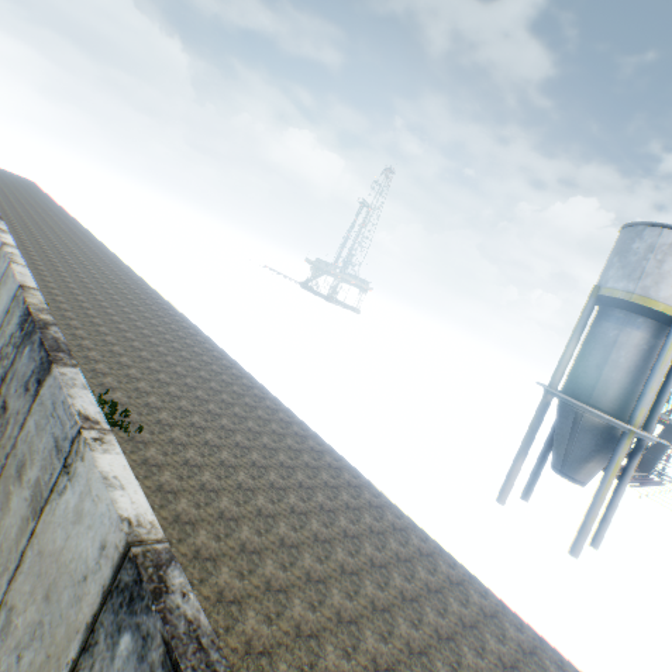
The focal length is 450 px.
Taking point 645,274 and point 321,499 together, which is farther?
point 645,274

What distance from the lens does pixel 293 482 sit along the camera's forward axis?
13.0m

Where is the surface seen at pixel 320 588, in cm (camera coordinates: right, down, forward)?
(-25, 483, 928)

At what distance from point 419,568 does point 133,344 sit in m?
13.1

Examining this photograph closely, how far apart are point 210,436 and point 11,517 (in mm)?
9658

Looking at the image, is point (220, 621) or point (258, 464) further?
point (258, 464)

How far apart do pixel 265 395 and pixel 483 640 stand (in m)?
11.8

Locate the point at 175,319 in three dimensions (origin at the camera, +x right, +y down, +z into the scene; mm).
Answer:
(-8533, -1024, 25090)

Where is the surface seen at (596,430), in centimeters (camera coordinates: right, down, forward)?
(1007, 360, 1699)

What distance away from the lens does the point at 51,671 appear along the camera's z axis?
9.49ft

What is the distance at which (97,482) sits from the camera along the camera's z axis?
10.2 feet

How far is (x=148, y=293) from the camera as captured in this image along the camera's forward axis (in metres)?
28.4

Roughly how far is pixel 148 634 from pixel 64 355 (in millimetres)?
3115

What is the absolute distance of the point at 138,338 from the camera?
1920 centimetres

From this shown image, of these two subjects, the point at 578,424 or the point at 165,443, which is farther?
the point at 578,424

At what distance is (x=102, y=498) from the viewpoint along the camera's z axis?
301 centimetres

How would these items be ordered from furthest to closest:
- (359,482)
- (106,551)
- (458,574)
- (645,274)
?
(645,274) → (359,482) → (458,574) → (106,551)

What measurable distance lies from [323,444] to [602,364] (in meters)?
11.2

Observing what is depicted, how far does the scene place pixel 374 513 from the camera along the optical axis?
1319 centimetres

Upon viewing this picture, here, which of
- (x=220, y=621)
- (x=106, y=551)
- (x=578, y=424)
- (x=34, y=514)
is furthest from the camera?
(x=578, y=424)

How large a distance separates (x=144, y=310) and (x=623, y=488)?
925 inches

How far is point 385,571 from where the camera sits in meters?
10.7

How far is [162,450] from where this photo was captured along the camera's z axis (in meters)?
11.7
